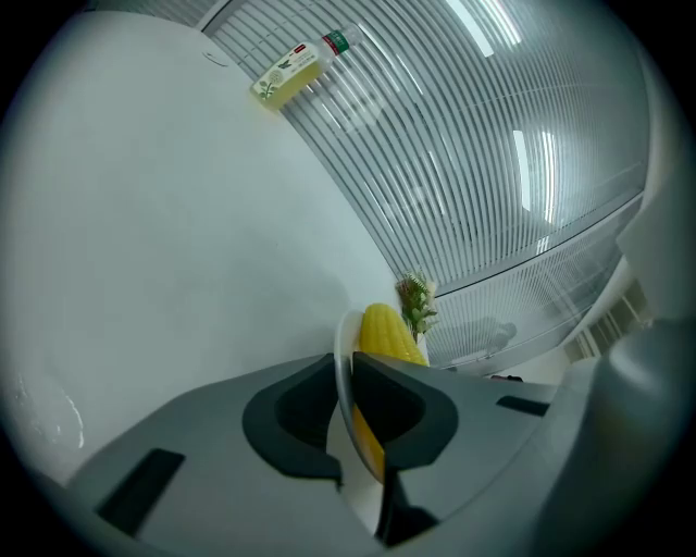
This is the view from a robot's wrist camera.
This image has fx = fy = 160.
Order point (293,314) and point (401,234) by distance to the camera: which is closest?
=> point (293,314)
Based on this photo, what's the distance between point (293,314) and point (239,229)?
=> approx. 7.8 centimeters
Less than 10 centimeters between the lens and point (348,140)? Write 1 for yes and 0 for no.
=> 0
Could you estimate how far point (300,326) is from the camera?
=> approx. 12.6 centimeters
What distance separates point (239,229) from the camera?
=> approx. 10.7 centimeters
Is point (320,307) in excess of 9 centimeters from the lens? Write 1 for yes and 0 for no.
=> 1
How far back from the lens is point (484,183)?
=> approx. 32.0 centimeters
